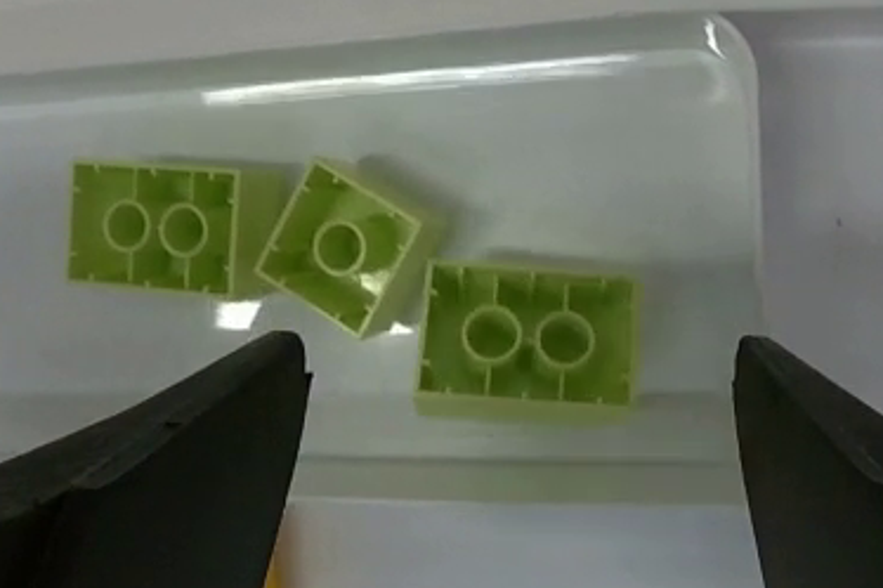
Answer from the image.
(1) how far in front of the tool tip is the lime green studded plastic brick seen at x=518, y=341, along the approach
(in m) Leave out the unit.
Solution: 0.034
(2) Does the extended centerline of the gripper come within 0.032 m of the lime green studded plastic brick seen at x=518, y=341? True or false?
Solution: False.
